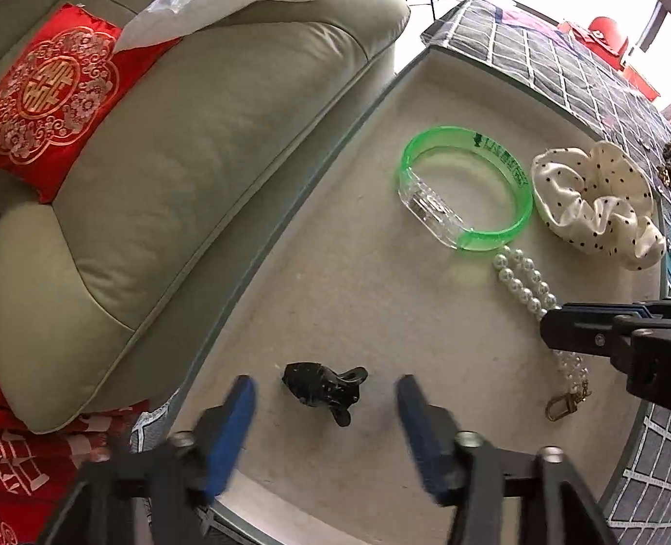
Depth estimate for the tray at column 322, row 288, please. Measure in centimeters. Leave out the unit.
14.1
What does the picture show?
A robot gripper reaches over a grey surface holding a small black item, a green band, a spotted scrunchie and a string of beads, beside a sofa with a red cushion.
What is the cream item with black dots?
A hair scrunchie
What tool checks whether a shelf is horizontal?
A spirit level
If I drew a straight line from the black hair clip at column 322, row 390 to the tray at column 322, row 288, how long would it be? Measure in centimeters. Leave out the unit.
4.9
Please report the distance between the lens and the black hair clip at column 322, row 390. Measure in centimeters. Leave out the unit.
11.1
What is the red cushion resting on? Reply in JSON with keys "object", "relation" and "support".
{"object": "red cushion", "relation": "on", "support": "sofa"}
